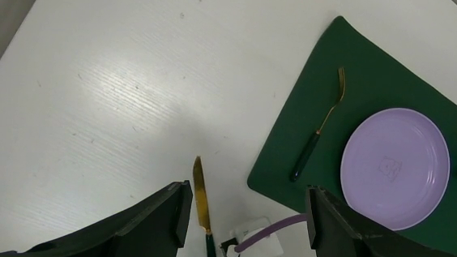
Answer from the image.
Along the approach vector, what's the offset from the TCP to the plate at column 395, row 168?
1: 9.5 in
2: 15.5 in
-> 1
How much do the fingers need to go left or right to get in line with the gold blade?
1: right 3.2 in
2: left 3.2 in
-> 2
How much more must the gripper move forward for its fingers to be level with the gold blade?
1: 4.1 in
2: 6.6 in
-> 2
Does the plate appear on the left or right relative to the tool tip?
1: left
2: right
-> 2
